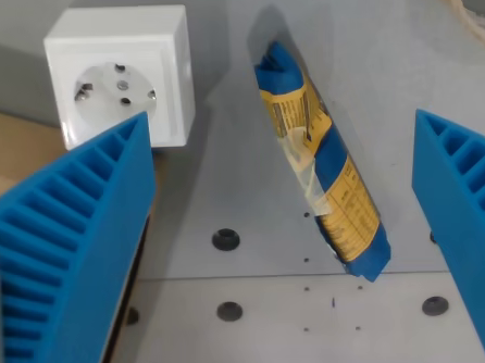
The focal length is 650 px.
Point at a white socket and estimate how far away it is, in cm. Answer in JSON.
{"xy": [119, 61], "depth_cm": 31.2}
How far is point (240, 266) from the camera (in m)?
0.431
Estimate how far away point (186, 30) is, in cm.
34.8
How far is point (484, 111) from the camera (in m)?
0.383
